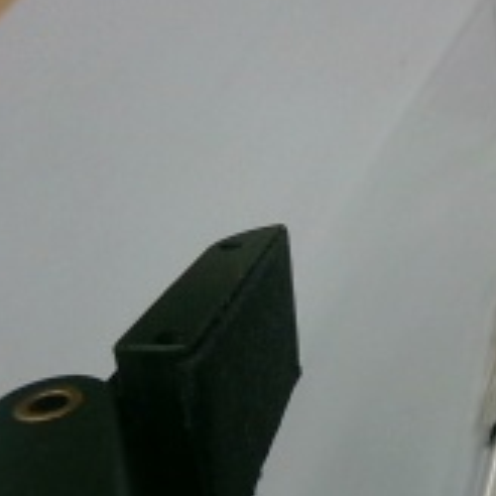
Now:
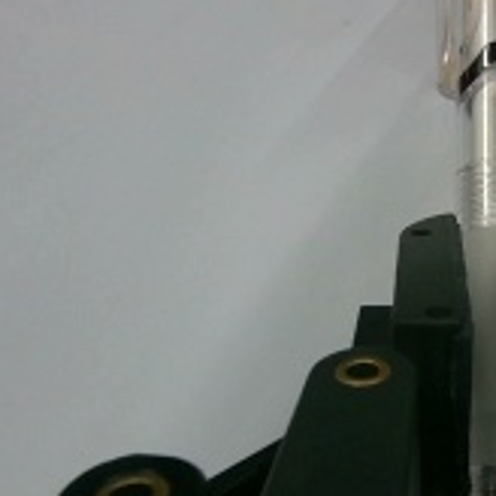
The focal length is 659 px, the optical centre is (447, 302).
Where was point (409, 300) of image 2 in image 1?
on the gripper
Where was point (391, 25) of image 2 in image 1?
[454, 59]
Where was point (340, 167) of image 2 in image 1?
[405, 246]
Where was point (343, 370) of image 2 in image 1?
on the gripper
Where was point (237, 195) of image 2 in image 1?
[298, 286]
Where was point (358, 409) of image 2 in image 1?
on the gripper
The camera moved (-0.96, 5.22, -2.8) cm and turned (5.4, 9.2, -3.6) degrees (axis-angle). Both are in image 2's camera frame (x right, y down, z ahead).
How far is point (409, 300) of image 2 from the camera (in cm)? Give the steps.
In image 1: it moves with the camera, so can't triangulate
Depth by eye: about 8.3 cm
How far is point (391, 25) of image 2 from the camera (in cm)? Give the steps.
In image 1: (454, 59)
Lens distortion: small
With the camera's turn undone = (454, 59) rotated by (-5.4, -9.2, 3.6) degrees = (362, 123)
Shift in y = 123 - 25 = 98 px
Pixels from centre = 123 - 302 = -179 px
Depth = (focal length * move down - pixels from centre * move ahead) / shift = (659 * 5.22 - (-179) * (-2.8)) / 98 = (3439.98 - 501.2) / 98 = 2938.78 / 98 = 30.0 cm
